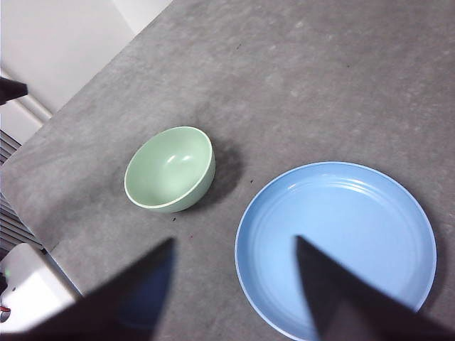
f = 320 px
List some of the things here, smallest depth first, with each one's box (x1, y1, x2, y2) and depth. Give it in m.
- blue plate: [235, 162, 437, 340]; 0.358 m
- green bowl: [124, 126, 215, 212]; 0.513 m

